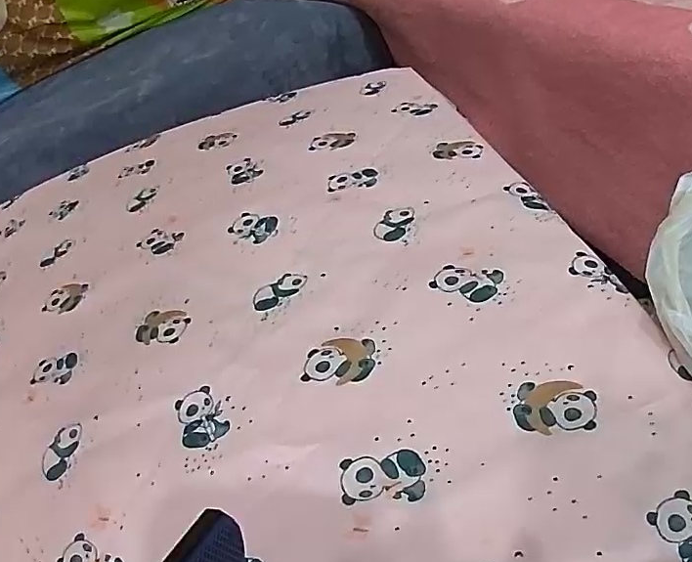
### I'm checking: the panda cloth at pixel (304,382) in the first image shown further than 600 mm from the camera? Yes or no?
No.

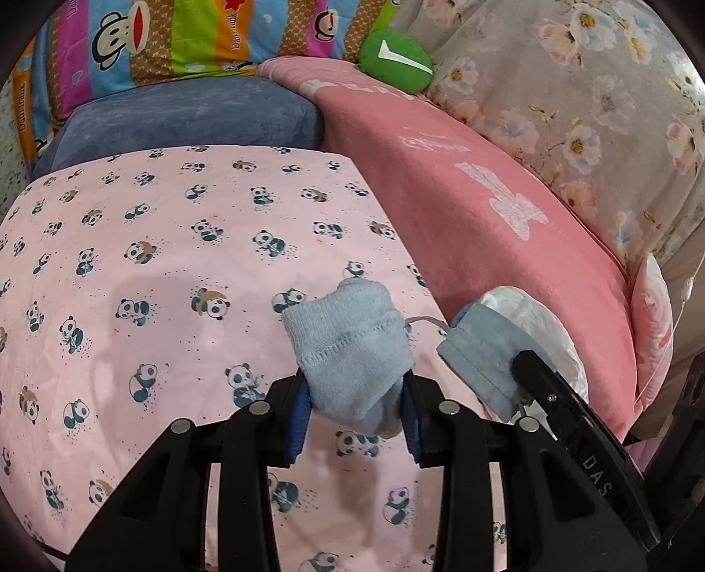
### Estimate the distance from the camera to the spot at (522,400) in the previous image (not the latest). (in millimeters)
Roughly 240 mm.

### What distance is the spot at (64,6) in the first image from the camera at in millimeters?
Estimated at 903 mm.

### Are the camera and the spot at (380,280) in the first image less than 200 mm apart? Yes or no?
No.

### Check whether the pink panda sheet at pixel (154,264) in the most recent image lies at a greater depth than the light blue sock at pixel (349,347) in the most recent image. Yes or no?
Yes.

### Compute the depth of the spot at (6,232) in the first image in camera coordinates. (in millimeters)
Maybe 503 mm.

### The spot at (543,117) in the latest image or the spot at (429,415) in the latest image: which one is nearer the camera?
The spot at (429,415) in the latest image sits closer.

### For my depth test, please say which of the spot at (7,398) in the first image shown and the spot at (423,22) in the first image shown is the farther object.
Probably the spot at (423,22) in the first image shown.

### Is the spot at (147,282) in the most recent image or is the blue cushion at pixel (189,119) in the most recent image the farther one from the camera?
The blue cushion at pixel (189,119) in the most recent image is further.

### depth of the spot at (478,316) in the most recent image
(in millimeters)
Roughly 164 mm from the viewpoint.

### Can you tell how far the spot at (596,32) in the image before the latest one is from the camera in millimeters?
Looks like 473 mm.

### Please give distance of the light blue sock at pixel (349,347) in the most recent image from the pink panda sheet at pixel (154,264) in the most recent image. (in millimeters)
That's roughly 226 mm.

